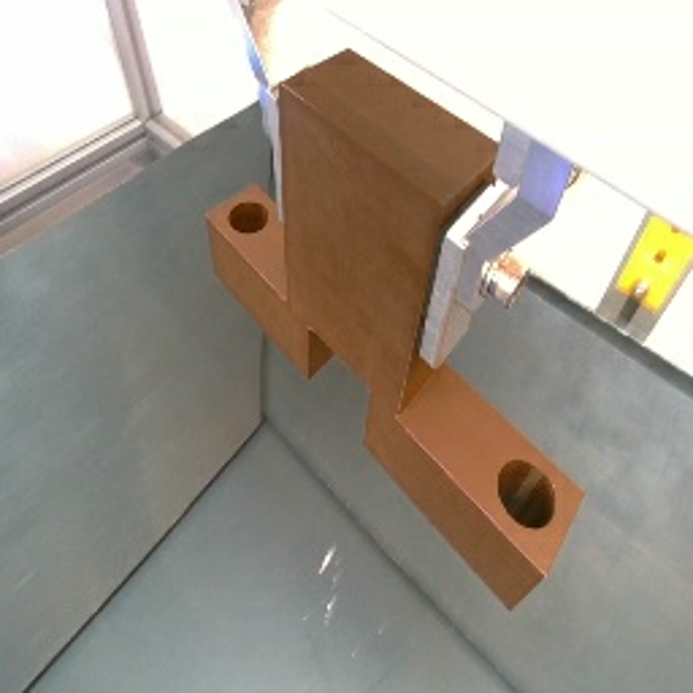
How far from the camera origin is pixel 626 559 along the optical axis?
0.285 m

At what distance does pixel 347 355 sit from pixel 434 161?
2.72 inches

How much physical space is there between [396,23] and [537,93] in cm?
2.9

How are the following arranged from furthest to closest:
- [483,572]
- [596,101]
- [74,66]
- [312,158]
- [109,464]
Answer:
[74,66], [109,464], [483,572], [312,158], [596,101]

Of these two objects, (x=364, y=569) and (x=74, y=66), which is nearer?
(x=364, y=569)

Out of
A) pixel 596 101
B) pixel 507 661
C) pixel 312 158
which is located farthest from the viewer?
pixel 507 661

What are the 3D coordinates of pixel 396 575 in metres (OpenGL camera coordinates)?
(0.050, -0.144, -0.361)

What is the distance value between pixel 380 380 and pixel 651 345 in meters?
0.243

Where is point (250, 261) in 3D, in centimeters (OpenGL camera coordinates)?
(-4.1, 3.1, -20.0)

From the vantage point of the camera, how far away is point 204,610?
345 mm

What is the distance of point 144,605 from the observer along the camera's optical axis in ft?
1.136

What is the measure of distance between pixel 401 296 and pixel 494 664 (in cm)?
28.8

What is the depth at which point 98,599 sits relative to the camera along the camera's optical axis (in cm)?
33.7

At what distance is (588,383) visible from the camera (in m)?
0.298

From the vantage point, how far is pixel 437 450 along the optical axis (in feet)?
0.505

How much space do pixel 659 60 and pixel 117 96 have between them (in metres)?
0.901

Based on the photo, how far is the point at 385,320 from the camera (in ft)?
0.459

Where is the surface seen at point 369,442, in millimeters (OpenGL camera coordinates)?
(13, -30, -182)

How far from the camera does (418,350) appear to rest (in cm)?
14.1

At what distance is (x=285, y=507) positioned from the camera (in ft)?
1.278

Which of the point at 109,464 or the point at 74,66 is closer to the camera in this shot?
the point at 109,464

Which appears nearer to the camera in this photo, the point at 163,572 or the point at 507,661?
the point at 507,661

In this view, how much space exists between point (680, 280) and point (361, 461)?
10.01 inches
